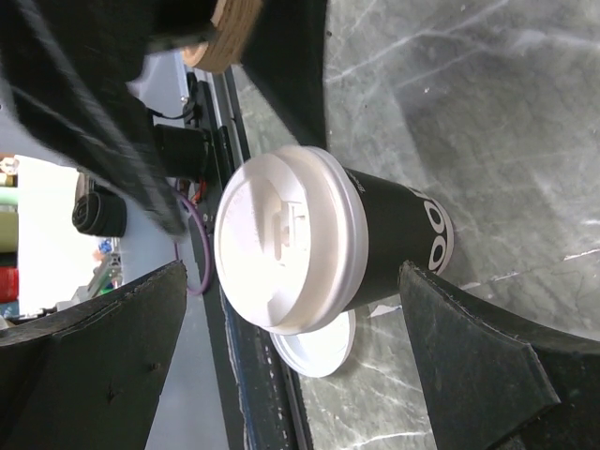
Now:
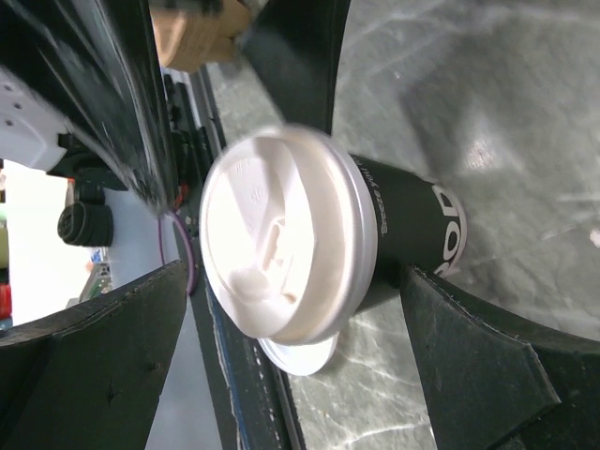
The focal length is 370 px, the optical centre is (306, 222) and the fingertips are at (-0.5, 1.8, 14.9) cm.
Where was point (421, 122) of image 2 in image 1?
[448, 137]
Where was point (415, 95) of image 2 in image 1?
[444, 110]
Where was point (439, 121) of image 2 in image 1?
[466, 138]
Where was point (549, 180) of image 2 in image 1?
[575, 203]
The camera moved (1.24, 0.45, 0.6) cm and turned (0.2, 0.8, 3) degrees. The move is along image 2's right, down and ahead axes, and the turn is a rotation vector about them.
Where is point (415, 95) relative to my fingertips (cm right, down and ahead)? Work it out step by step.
In image 1: (444, 110)
Lens distortion: small
Corrected for the turn = (444, 110) rotated by (-0.2, -0.8, -3) degrees = (432, 105)
Disparity in x = 432 - 415 = 17 px
Pixels from centre = 432 - 306 = 126 px
Depth = (focal length * move right - pixels from centre * move ahead) / disparity = (370 * 1.24 - 126 * 0.6) / 17 = (458.8 - 75.6) / 17 = 383.2 / 17 = 22.5 cm
Right of the camera = (x - centre x) * depth / focal length = (415 - 306) * 22.5 / 370 = 6.6 cm
Down from the camera = (y - centre y) * depth / focal length = (95 - 222) * 22.5 / 370 = -7.7 cm
From the fingertips = (right, down, depth) - fingertips = (6.6, -7.7, 22.5) - (-0.5, 1.8, 14.9) = (7.1, -9.5, 7.6) cm
If I closed now, would that point be between the fingertips? no
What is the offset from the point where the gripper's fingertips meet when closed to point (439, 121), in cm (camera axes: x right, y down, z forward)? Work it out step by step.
In image 1: (466, 138)
Lens distortion: small, but the shift is too small to rely on once the turn is undone
Depth: about 21.3 cm
Right of the camera = (x - centre x) * depth / focal length = (439 - 306) * 21.3 / 370 = 7.7 cm
Down from the camera = (y - centre y) * depth / focal length = (121 - 222) * 21.3 / 370 = -5.8 cm
From the fingertips = (right, down, depth) - fingertips = (7.7, -5.8, 21.3) - (-0.5, 1.8, 14.9) = (8.2, -7.6, 6.4) cm
If I closed now, would that point be between the fingertips? no
